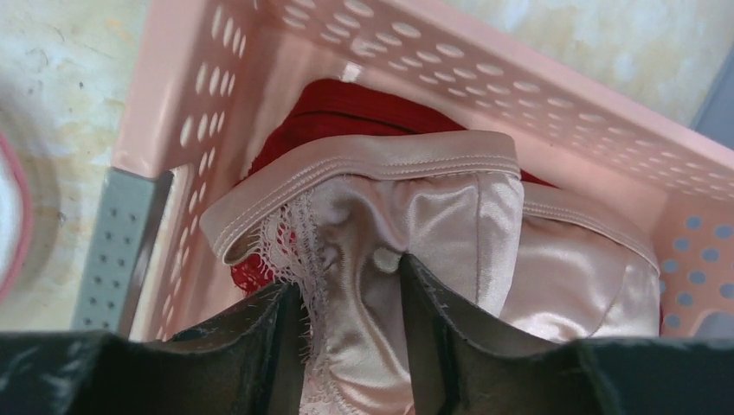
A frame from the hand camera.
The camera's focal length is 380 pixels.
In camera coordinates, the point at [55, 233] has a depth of 164 millimetres.
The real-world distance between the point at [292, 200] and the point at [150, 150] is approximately 50 millimetres.
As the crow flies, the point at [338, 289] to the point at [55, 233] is 132 millimetres.
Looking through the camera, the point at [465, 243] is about 150 millimetres away.
